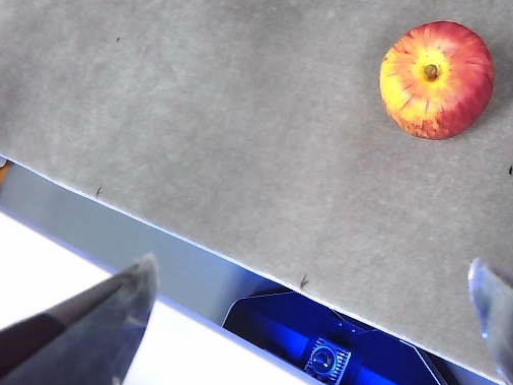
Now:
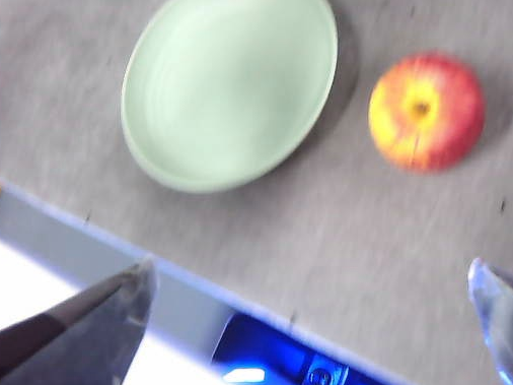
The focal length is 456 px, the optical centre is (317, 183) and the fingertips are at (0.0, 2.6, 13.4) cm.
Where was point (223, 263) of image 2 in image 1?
[234, 231]
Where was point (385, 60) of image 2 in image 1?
[394, 31]
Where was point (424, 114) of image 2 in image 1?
[434, 80]
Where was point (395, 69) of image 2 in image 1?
[406, 37]
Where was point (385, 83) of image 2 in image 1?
[396, 50]
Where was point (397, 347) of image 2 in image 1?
[407, 305]
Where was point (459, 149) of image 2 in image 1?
[468, 115]
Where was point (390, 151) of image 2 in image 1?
[400, 117]
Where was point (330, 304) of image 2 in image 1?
[339, 268]
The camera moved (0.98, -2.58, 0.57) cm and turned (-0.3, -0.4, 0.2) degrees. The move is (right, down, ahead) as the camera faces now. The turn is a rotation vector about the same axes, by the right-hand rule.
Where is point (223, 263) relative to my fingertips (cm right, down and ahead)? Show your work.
Same point in image 1: (234, 231)
Lens distortion: small
Corrected for the turn = (234, 231) rotated by (0.3, 0.4, -0.2) degrees = (237, 229)
Disparity in y = 229 - 263 = -34 px
Pixels from centre = 229 - 183 = 46 px
Depth = (focal length · move down - pixels from centre · move ahead) / disparity = (456 · (-2.58) - 46 · 0.57) / (-34) = (-1176.48 - 26.22) / (-34) = -1202.7 / (-34) = 35.4 cm
Right of the camera = (x - centre x) · depth / focal length = (223 - 317) · 35.4 / 456 = -7.3 cm
Down from the camera = (y - centre y) · depth / focal length = (263 - 183) · 35.4 / 456 = 6.2 cm
From the fingertips = (right, down, depth) - fingertips = (-7.3, 6.2, 35.4) - (0.0, 2.6, 13.4) = (-7.3, 3.6, 22.0) cm
Between the fingers? no
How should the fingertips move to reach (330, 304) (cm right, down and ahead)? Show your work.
Same point in image 1: (339, 268)
Lens distortion: small
Corrected for the turn = (339, 268) rotated by (0.3, 0.4, -0.2) degrees = (342, 265)
Disparity in y = 265 - 304 = -39 px
Pixels from centre = 265 - 183 = 82 px
Depth = (focal length · move down - pixels from centre · move ahead) / disparity = (456 · (-2.58) - 82 · 0.57) / (-39) = (-1176.48 - 46.74) / (-39) = -1223.22 / (-39) = 31.4 cm
Right of the camera = (x - centre x) · depth / focal length = (330 - 317) · 31.4 / 456 = 0.9 cm
Down from the camera = (y - centre y) · depth / focal length = (304 - 183) · 31.4 / 456 = 8.3 cm
From the fingertips = (right, down, depth) - fingertips = (0.9, 8.3, 31.4) - (0.0, 2.6, 13.4) = (0.9, 5.7, 18.0) cm
Between the fingers? no
